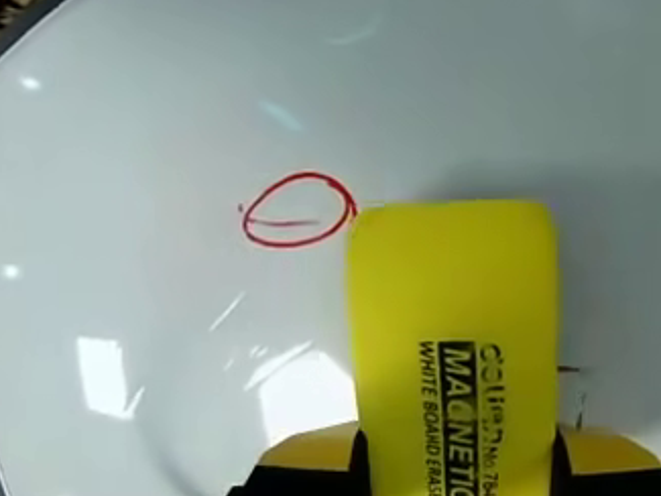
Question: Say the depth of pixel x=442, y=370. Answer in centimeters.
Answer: 8.5cm

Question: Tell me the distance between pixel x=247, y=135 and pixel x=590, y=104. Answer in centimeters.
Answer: 11.5cm

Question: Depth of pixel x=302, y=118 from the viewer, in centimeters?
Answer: 14.1cm

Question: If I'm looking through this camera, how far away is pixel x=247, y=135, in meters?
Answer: 0.149m

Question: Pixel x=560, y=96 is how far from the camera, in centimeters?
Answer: 10.8cm

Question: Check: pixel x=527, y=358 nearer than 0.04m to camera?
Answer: no

